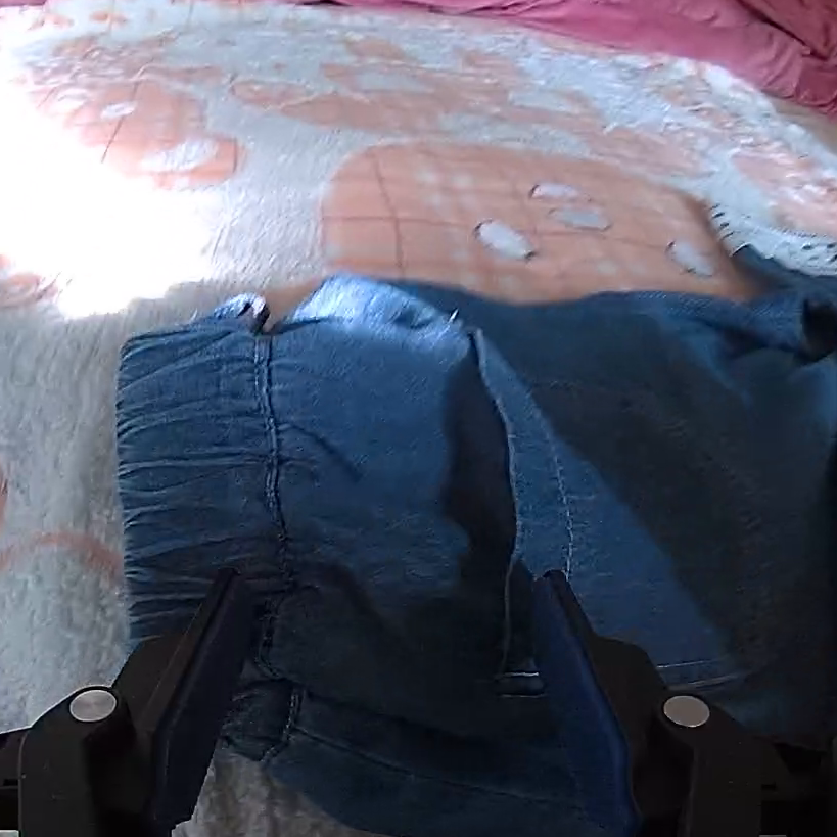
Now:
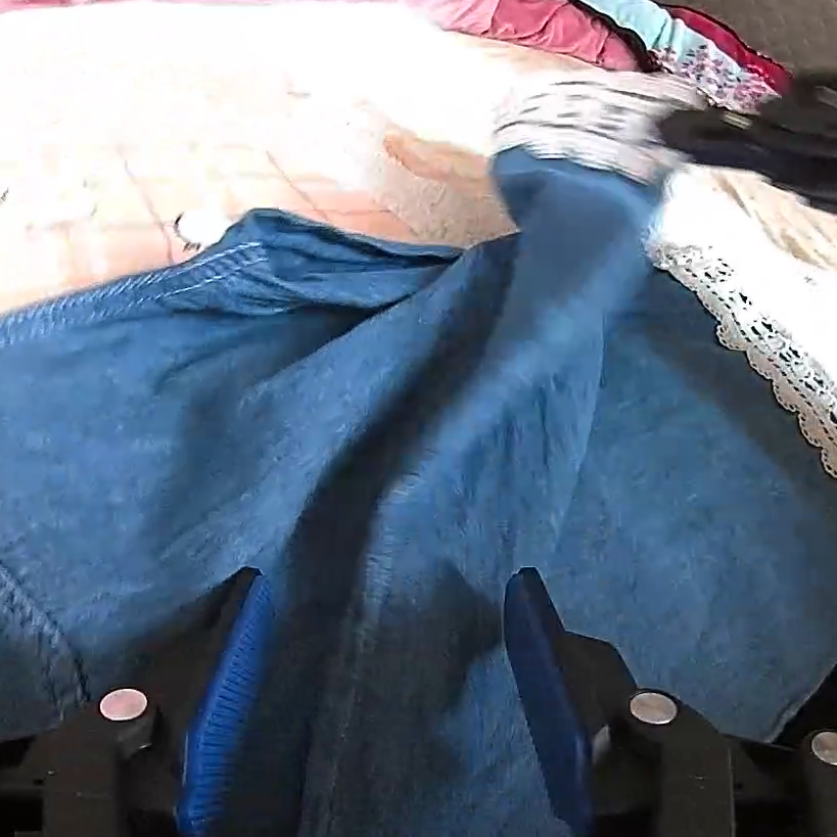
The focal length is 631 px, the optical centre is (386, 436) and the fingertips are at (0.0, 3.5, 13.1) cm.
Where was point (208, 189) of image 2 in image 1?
[679, 226]
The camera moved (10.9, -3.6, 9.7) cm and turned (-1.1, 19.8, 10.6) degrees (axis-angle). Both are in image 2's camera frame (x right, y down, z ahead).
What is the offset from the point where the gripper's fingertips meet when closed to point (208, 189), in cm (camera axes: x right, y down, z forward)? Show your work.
In image 1: (679, 226)
Lens distortion: too large to triangulate
Depth ≈ 26.6 cm
Right of the camera ≈ -8.1 cm
Down from the camera ≈ -11.3 cm
From the fingertips = (right, down, depth) − fingertips = (-8.1, -11.3, 26.6) − (0.0, 3.5, 13.1) = (-8.1, -14.8, 13.5) cm
Would the fingertips close on that exact spot? no
